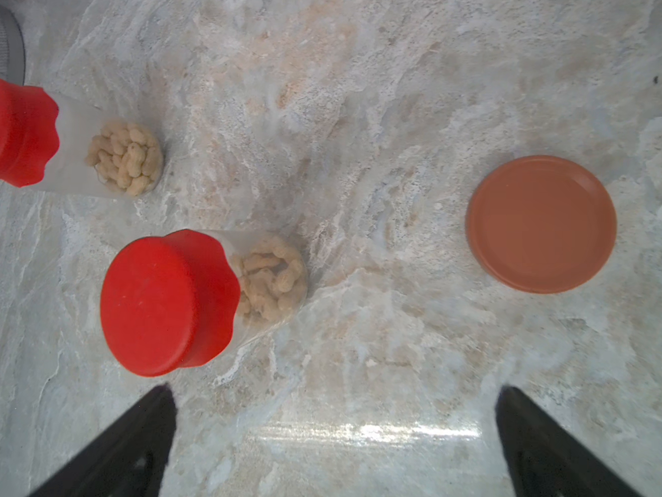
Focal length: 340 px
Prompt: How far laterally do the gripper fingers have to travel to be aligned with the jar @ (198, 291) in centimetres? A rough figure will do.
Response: Left 7 cm.

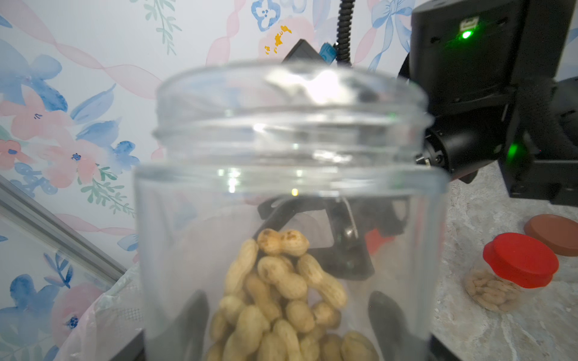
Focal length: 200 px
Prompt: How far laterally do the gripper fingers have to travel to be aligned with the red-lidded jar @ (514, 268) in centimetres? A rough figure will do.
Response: Right 32 cm.

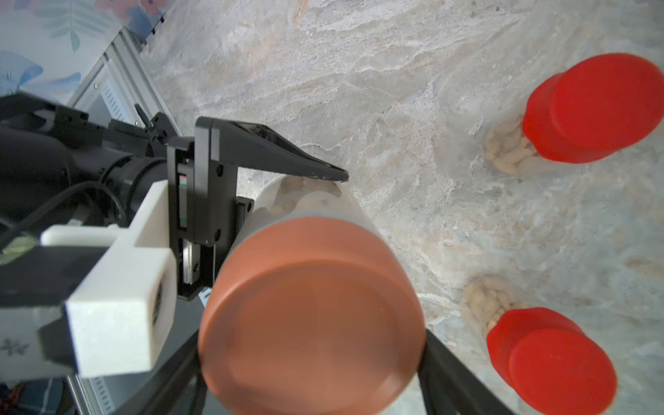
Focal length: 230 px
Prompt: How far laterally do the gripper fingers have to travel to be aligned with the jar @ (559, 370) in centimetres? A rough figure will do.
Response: Right 18 cm.

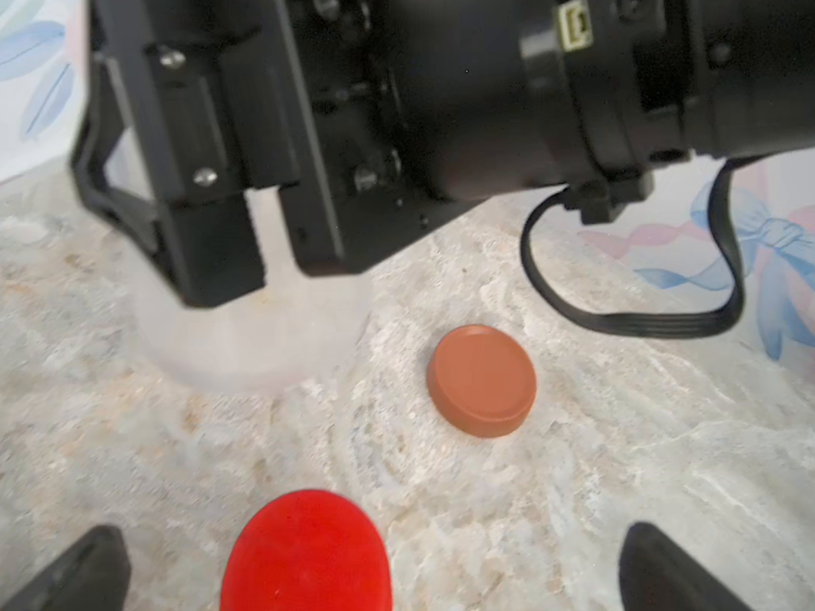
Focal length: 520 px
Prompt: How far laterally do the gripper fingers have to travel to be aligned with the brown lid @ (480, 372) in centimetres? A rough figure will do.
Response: Right 8 cm.

